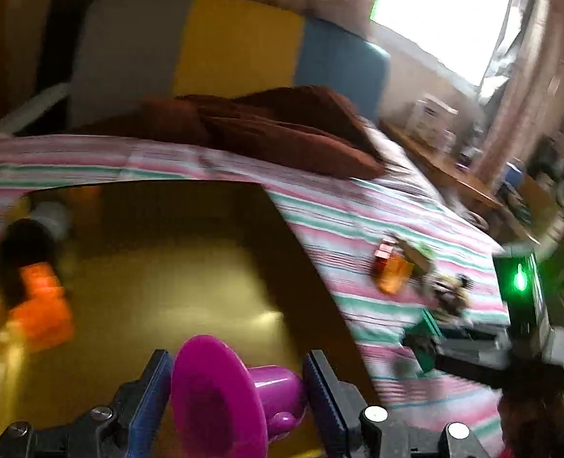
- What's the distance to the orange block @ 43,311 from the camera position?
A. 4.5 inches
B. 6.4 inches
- B
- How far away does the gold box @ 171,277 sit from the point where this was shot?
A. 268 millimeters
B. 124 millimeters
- A
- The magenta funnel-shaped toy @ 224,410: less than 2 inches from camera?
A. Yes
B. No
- B
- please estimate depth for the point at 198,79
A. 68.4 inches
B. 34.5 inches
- B
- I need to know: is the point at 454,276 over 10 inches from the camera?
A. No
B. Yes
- B
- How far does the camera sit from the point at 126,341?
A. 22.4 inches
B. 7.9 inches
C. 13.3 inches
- B
